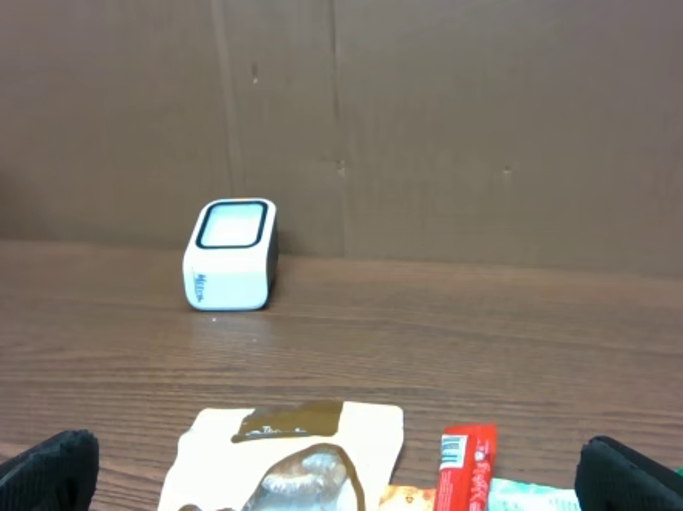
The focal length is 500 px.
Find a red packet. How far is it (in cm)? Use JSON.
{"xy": [470, 440], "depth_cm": 29.4}
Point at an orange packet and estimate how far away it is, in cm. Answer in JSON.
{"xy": [404, 507], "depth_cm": 27.2}
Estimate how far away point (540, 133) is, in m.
0.53
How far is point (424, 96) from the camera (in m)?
0.55
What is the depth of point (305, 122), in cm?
59.9
